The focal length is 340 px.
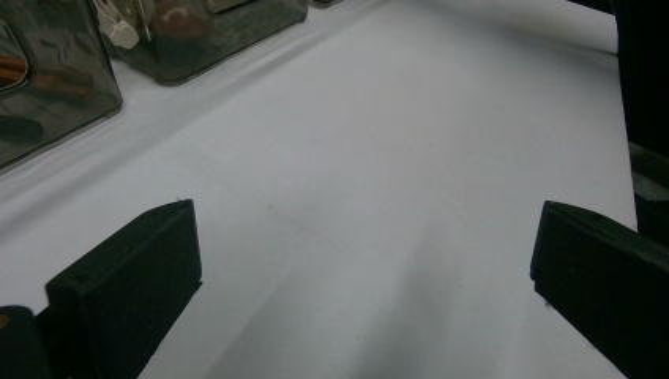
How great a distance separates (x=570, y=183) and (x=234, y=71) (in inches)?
8.55

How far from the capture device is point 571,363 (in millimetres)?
129

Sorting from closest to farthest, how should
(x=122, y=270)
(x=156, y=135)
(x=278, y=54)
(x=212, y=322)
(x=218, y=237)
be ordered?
(x=122, y=270) → (x=212, y=322) → (x=218, y=237) → (x=156, y=135) → (x=278, y=54)

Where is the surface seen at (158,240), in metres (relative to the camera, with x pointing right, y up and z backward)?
(-0.036, -0.010, -0.069)

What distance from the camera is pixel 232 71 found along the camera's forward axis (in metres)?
0.220

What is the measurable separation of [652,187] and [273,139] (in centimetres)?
150.8

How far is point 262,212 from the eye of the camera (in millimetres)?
152

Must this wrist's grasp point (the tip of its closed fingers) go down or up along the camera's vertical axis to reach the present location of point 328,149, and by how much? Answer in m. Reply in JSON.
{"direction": "up", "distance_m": 0.029}

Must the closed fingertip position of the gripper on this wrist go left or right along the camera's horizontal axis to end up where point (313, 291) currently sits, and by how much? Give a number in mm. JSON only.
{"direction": "left", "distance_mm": 18}

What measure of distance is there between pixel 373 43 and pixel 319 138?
133 mm

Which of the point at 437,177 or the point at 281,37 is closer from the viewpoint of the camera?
the point at 437,177

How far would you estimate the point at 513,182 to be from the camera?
19.3 cm

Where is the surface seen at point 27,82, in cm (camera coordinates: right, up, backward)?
(-12.4, 4.3, -13.7)

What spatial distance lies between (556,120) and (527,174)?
76 mm

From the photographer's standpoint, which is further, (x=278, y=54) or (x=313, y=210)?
(x=278, y=54)

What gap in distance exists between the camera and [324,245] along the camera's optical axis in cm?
14.7

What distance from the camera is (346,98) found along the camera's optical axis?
0.724ft

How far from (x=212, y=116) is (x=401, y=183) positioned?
0.360 ft

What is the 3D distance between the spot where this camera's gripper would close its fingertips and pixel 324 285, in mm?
39

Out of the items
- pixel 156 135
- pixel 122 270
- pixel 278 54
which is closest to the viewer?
pixel 122 270

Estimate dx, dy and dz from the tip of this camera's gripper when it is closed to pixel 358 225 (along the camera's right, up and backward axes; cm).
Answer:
(0.1, -0.9, -4.3)

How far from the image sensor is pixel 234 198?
0.509 ft

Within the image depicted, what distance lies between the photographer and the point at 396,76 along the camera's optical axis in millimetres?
250

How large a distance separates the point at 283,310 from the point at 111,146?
11.6cm

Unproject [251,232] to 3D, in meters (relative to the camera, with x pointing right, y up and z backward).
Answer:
(-0.035, -0.018, -0.145)

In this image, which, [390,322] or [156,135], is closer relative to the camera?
[390,322]

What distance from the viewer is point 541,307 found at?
0.144 m
